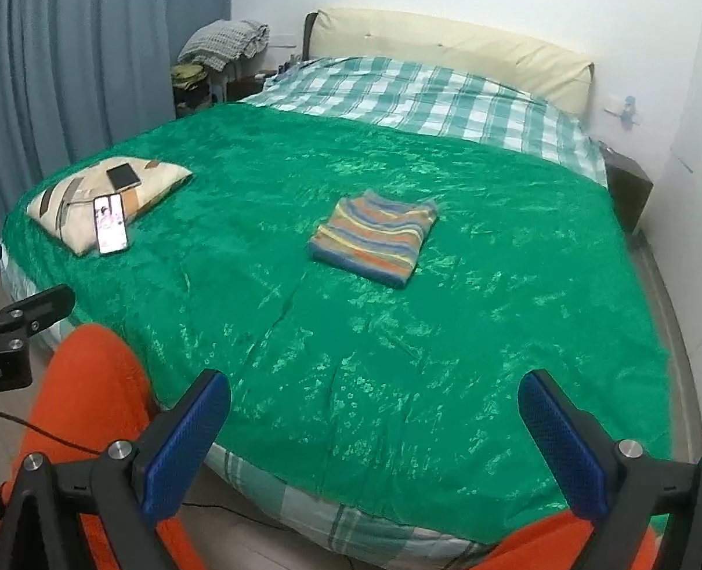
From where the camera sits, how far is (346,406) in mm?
446

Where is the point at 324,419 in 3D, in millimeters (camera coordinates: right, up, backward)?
(-36, -171, -434)

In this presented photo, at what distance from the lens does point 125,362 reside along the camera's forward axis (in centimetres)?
40.8

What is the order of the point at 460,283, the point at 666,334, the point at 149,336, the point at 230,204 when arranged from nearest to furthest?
the point at 149,336, the point at 460,283, the point at 230,204, the point at 666,334

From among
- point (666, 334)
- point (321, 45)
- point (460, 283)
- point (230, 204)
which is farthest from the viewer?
point (321, 45)

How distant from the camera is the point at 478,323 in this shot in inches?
21.94

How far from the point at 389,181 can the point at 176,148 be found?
0.748 metres

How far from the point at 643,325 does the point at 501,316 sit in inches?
13.14

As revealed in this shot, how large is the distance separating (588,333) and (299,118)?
1301mm

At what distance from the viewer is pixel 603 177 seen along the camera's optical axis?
1.216 metres

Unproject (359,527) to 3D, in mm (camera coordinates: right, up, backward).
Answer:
(6, -320, -394)

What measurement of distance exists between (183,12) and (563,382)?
2819mm

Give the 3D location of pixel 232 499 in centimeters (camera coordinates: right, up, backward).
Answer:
(-29.0, -51.3, -71.5)

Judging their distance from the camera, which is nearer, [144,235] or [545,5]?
[144,235]

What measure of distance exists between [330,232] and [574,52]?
1.819 m

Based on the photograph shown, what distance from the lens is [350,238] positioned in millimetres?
687

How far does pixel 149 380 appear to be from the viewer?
0.473 m

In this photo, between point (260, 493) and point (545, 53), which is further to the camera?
point (545, 53)

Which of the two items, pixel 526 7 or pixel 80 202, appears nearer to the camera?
pixel 80 202

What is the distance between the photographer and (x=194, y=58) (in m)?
1.981

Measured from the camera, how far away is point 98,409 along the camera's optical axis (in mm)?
313

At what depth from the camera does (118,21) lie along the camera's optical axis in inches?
50.46

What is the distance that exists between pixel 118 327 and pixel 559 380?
71.7 cm
